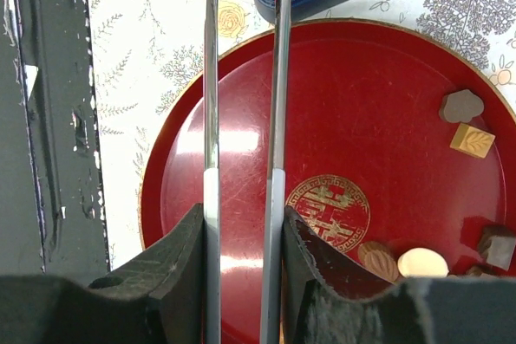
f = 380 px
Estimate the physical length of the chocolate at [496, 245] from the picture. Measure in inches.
It measures roughly 1.3 inches.
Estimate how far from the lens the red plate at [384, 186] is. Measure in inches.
Maybe 11.8 inches.
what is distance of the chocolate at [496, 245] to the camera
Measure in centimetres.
That's 27.6 centimetres.
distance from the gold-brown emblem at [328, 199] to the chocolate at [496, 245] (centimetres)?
Somewhere around 12.7 centimetres.
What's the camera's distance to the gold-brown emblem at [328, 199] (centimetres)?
Around 30.7 centimetres.
